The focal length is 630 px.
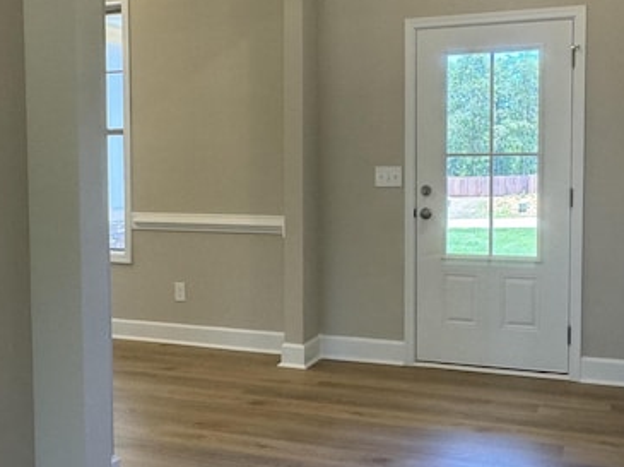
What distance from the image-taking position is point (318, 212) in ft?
12.8

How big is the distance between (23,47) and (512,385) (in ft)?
9.25

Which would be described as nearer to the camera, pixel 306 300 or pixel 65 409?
pixel 65 409

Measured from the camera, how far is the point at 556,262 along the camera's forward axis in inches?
136

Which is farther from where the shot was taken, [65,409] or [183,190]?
[183,190]

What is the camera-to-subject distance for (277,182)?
159 inches

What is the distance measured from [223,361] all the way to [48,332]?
2022 millimetres

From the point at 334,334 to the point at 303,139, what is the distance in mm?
1231

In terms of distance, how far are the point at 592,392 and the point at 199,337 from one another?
247 centimetres

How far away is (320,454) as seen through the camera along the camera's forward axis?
2.67 meters

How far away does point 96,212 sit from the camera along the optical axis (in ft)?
6.66

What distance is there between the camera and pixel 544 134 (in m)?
3.39

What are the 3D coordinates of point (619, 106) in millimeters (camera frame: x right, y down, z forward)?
(1650, -678, 3256)

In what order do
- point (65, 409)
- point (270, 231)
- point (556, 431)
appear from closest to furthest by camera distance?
point (65, 409)
point (556, 431)
point (270, 231)

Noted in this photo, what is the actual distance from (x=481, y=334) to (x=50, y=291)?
247 cm

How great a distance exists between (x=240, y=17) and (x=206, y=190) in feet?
3.72

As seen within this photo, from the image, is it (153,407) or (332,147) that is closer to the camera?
(153,407)

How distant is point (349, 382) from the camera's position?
355 centimetres

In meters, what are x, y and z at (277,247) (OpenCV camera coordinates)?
(-0.21, 0.08, 4.08)

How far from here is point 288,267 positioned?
3.81 meters

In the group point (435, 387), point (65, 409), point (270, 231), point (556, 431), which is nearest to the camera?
point (65, 409)

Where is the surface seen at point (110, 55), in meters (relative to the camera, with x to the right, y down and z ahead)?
(-1.40, -1.25, 4.50)

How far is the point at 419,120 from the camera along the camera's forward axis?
3641 millimetres
